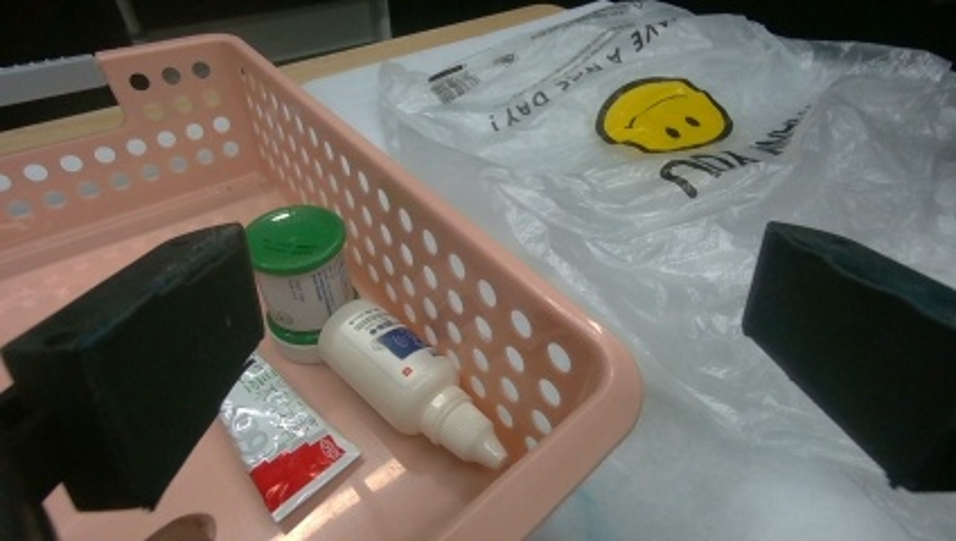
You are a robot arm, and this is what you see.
Longest visible extent of the white dropper bottle, in cm?
Answer: 8.1
I'm trying to tell which is farther from the camera, the white dropper bottle or the pink perforated basket.
Answer: pink perforated basket
Teleop here, how wide is the white dropper bottle so I can set the jaws, in cm?
Answer: 2.8
What's the as-the-crow-flies distance from the pink perforated basket at (226, 149) to the white dropper bottle at (379, 357), in cm?
Answer: 19.5
